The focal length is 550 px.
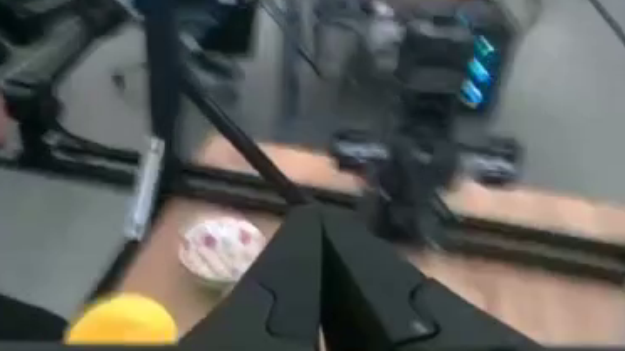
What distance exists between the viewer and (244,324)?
61mm

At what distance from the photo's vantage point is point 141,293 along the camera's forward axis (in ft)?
2.293

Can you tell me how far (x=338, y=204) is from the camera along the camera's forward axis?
2.724 feet

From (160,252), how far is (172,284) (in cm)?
6.2

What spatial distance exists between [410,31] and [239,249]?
380mm

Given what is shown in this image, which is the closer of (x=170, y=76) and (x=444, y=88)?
(x=444, y=88)

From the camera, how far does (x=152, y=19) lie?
0.734m

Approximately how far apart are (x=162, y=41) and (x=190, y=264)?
1.032 ft

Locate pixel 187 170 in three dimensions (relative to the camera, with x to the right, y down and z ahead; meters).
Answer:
(-0.204, -0.008, 0.870)

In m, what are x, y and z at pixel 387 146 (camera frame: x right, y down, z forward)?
(0.073, -0.029, 0.561)

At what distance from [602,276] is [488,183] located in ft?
1.112

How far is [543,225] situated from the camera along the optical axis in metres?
0.841

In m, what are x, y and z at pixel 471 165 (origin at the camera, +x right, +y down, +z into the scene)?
(0.156, -0.011, 0.564)

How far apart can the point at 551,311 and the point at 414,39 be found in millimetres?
414

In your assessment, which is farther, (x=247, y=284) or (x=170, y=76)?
(x=170, y=76)

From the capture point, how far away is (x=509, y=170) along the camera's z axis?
0.555 m

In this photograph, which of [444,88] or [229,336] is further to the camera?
[444,88]

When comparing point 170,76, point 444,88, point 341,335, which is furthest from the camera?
point 170,76

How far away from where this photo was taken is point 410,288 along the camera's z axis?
74 millimetres

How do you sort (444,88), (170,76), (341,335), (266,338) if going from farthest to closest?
1. (170,76)
2. (444,88)
3. (341,335)
4. (266,338)

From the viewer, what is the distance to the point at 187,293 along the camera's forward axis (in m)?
0.708

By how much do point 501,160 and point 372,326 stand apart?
520mm

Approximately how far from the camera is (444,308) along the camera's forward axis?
68mm
